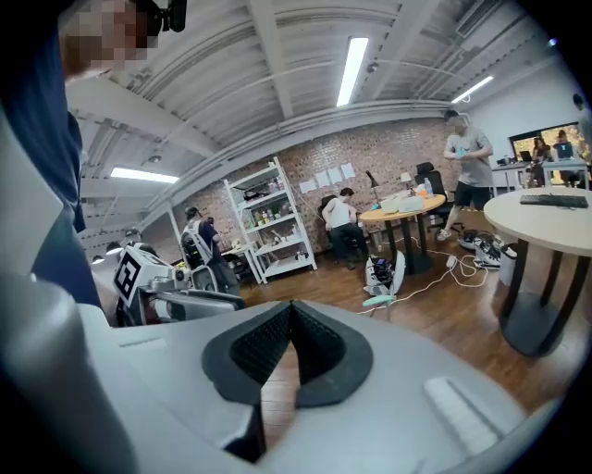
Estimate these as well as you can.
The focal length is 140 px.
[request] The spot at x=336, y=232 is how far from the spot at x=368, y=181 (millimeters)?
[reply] Straight line: 1406 millimeters.
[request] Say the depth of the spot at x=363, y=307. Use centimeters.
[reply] Approximately 108.7 centimeters.
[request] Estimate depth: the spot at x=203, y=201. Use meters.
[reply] 2.804 meters from the camera.
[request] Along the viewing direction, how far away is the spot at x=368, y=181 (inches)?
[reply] It's 96.2 inches away.
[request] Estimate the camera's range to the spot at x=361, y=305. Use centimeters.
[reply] It's roughly 111.9 centimeters from the lens.
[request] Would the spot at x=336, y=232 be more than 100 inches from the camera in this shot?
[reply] No.
